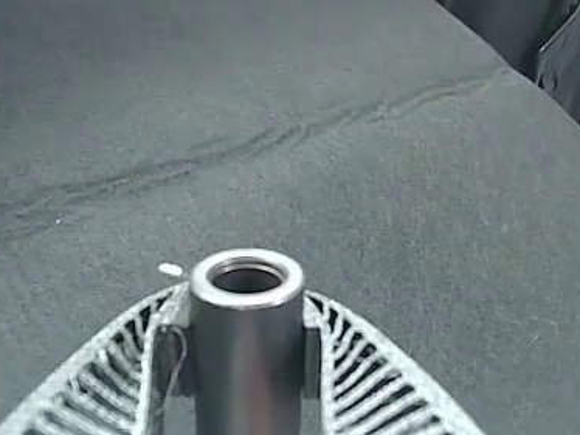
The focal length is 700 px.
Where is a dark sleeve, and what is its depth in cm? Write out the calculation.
Position in the image: (244, 372)
Edges: (191, 365), (304, 365)
Span in the image = 304 − 191 = 113 px
True span ≈ 2.0 cm
Depth = focal length × true span / span in the image = 700 × 2.0 / 113 = 12.4 cm
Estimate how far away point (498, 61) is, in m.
0.508
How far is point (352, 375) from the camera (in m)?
0.108
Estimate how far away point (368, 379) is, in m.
0.106
